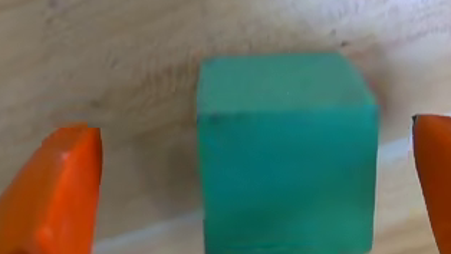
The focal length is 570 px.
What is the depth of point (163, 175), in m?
0.173
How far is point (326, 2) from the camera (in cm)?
15.3
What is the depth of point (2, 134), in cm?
16.7
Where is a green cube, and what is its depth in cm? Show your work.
Position in the image: (283, 155)
Endpoints: (199, 161), (376, 154)
Size in the image = sqrt((376 - 199)^2 + (161 - 154)^2) = 177 px
Real size ≈ 3.9 cm
Distance = focal length * real size / size in the image = 570 * 3.9 / 177 = 12.6 cm
